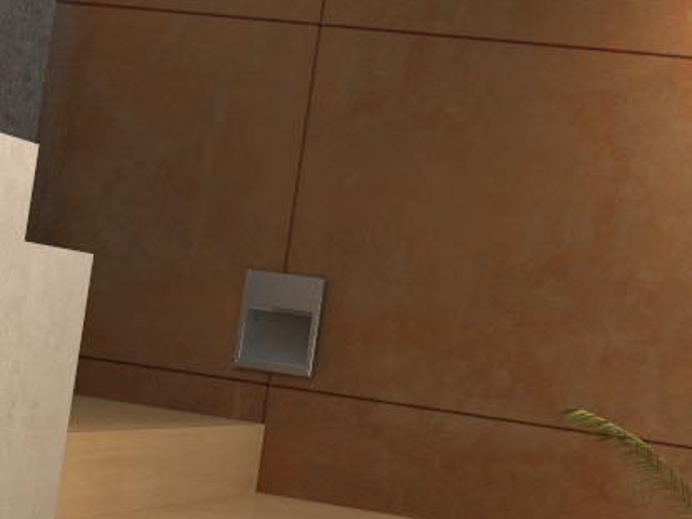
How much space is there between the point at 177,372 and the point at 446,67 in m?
1.09

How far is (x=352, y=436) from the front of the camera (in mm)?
3883

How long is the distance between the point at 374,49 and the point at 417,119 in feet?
0.75

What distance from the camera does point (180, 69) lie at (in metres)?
4.15

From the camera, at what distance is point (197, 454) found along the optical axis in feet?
11.8

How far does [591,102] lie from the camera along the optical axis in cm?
375

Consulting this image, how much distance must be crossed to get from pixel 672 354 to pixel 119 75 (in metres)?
1.72

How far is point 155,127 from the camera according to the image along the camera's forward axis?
13.6 ft

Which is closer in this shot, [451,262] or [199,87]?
[451,262]

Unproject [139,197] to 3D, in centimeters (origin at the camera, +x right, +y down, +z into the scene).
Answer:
(-56, -17, 415)

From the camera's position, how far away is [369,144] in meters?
3.94

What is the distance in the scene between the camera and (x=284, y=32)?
4053 millimetres

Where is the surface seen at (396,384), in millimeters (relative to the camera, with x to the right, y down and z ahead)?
(131, 325, 3855)

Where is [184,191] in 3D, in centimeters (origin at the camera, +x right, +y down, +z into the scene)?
(-43, -18, 411)

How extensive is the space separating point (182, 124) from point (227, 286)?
47cm

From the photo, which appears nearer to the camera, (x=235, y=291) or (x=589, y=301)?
(x=589, y=301)

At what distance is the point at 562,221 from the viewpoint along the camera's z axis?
147 inches

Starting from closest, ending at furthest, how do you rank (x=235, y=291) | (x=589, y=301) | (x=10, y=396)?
(x=10, y=396), (x=589, y=301), (x=235, y=291)

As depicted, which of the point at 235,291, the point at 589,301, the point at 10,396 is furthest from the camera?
the point at 235,291

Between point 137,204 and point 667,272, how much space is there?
1.47 m

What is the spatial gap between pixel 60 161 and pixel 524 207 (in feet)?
4.37

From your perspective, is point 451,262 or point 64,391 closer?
point 64,391

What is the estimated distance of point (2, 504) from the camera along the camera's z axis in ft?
9.34
